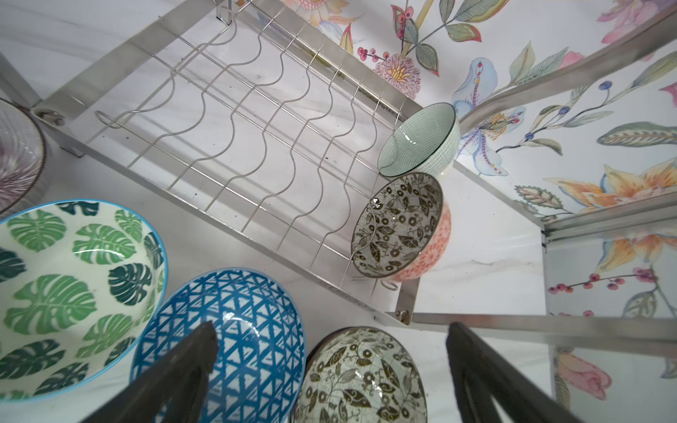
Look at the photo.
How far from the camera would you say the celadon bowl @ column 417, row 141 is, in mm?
332 millimetres.
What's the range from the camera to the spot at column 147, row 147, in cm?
25.6 centimetres.
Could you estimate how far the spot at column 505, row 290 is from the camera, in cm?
39.3 centimetres.
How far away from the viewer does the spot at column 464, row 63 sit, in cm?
37.0 centimetres.
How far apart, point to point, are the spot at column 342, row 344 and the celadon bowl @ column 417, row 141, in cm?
25.8 centimetres.
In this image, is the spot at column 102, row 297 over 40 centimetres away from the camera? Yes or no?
No.
